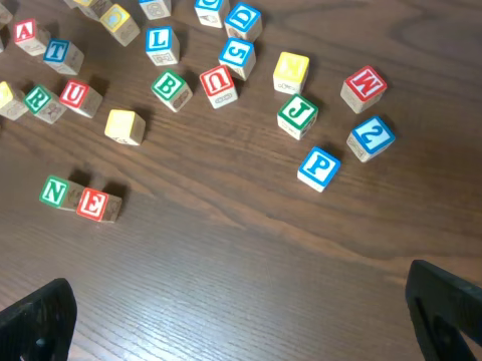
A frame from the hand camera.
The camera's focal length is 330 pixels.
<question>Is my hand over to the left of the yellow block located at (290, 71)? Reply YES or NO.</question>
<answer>YES.</answer>
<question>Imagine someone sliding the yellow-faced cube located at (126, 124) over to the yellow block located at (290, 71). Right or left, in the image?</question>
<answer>Right.</answer>
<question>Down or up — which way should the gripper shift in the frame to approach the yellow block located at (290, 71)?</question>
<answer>Up.</answer>
